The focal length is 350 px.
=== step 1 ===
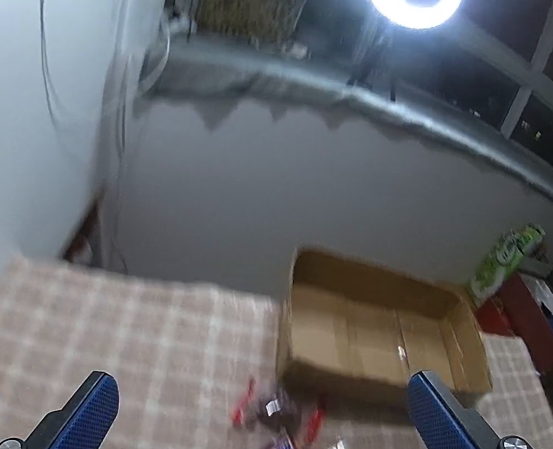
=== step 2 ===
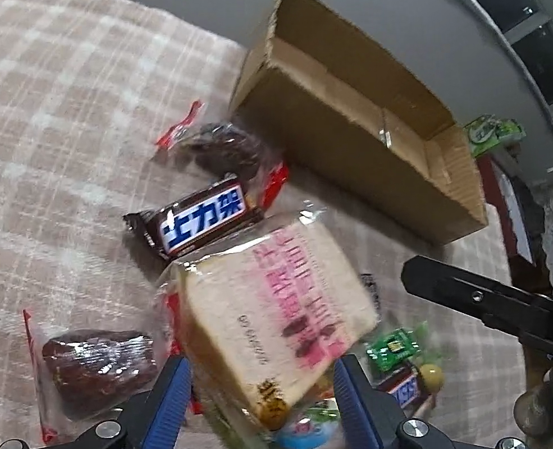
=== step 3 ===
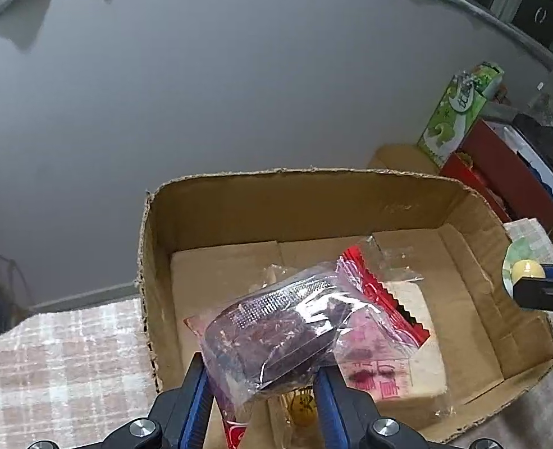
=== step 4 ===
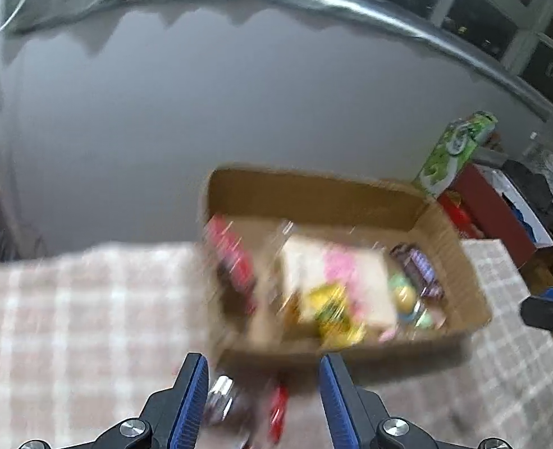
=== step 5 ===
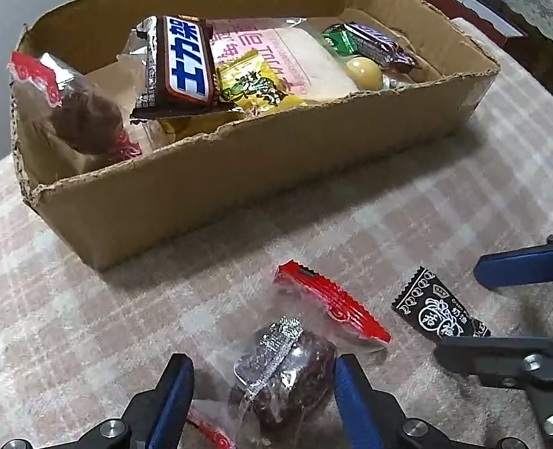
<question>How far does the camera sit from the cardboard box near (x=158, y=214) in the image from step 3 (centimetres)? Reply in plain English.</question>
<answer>The camera sees the cardboard box near (x=158, y=214) in the image from step 3 at a depth of 18.9 centimeters.</answer>
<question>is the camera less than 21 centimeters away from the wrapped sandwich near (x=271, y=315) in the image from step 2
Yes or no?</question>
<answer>Yes.</answer>
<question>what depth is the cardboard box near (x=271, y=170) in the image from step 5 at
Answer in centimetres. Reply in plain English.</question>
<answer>The camera is separated from the cardboard box near (x=271, y=170) in the image from step 5 by 14.1 centimeters.</answer>
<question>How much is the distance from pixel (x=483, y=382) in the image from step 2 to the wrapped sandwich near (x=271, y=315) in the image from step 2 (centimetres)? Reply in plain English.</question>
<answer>Straight-line distance, pixel (x=483, y=382) in the image from step 2 to the wrapped sandwich near (x=271, y=315) in the image from step 2: 30.1 centimeters.</answer>
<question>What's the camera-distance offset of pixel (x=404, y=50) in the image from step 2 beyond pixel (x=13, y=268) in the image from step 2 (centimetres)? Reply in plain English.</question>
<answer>Behind pixel (x=13, y=268) in the image from step 2, at a greater camera distance, sits pixel (x=404, y=50) in the image from step 2, by 57.6 centimeters.</answer>
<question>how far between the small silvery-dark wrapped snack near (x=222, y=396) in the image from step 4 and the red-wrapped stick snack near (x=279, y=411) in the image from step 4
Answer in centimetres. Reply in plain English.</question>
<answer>The segment joining the small silvery-dark wrapped snack near (x=222, y=396) in the image from step 4 and the red-wrapped stick snack near (x=279, y=411) in the image from step 4 has a length of 4.4 centimeters.</answer>
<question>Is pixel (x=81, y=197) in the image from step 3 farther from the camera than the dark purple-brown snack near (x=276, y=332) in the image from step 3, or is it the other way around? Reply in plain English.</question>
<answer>Between pixel (x=81, y=197) in the image from step 3 and the dark purple-brown snack near (x=276, y=332) in the image from step 3, the more distant from the lens is pixel (x=81, y=197) in the image from step 3.</answer>
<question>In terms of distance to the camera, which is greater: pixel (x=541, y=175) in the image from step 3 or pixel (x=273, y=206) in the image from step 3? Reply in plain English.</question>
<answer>Of pixel (x=541, y=175) in the image from step 3 and pixel (x=273, y=206) in the image from step 3, the one sitting further away is pixel (x=541, y=175) in the image from step 3.</answer>
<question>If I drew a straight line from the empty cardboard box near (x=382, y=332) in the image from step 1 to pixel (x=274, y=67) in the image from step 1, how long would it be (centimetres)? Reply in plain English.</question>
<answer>The estimated distance from pixel (x=274, y=67) in the image from step 1 to the empty cardboard box near (x=382, y=332) in the image from step 1 is 56.1 centimeters.</answer>
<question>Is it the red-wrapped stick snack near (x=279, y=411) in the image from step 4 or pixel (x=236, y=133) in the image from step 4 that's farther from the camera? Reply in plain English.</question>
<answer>For the red-wrapped stick snack near (x=279, y=411) in the image from step 4 versus pixel (x=236, y=133) in the image from step 4, the deeper object is pixel (x=236, y=133) in the image from step 4.</answer>
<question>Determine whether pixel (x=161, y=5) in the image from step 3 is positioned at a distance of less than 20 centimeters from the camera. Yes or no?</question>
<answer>No.</answer>
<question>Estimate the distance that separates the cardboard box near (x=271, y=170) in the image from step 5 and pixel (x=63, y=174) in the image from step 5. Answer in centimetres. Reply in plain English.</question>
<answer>The estimated distance from pixel (x=63, y=174) in the image from step 5 to the cardboard box near (x=271, y=170) in the image from step 5 is 9.3 centimeters.</answer>
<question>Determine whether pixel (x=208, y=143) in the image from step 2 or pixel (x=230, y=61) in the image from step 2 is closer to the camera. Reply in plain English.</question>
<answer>Of pixel (x=208, y=143) in the image from step 2 and pixel (x=230, y=61) in the image from step 2, the one in front from the camera's view is pixel (x=208, y=143) in the image from step 2.</answer>
